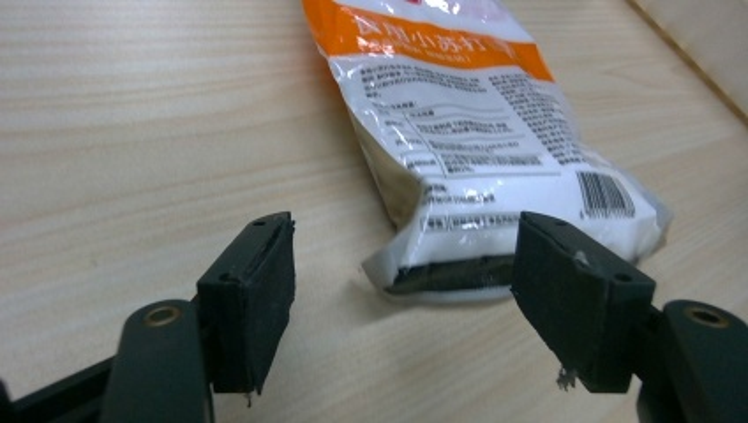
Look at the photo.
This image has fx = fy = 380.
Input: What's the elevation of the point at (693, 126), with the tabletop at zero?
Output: It's 0.0 cm up.
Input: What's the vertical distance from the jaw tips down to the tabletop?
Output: I'd estimate 2.7 cm.
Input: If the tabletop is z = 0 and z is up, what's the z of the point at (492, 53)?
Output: Its height is 2.2 cm.
